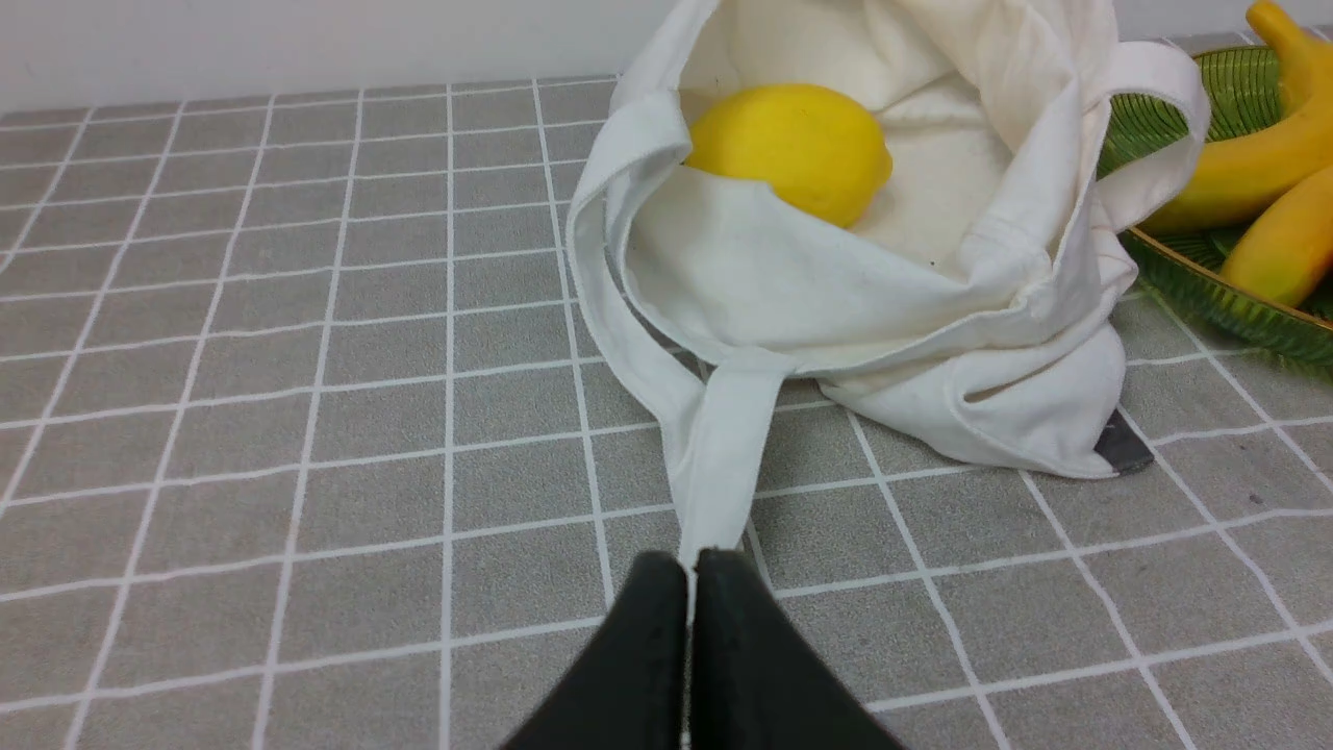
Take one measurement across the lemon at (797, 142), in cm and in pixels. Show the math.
Physical size ≈ 7.8 cm
Endpoints: (711, 108), (887, 179)
Size in pixels = sqrt((887 - 711)^2 + (179 - 108)^2) = 190 px
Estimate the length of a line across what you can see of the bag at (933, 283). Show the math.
Physical size ≈ 19.5 cm
Endpoints: (576, 283), (1130, 283)
Size in pixels = 1130 - 576 = 554 px
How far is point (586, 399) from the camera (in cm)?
33.8
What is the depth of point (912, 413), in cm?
30.7
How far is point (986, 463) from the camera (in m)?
0.310
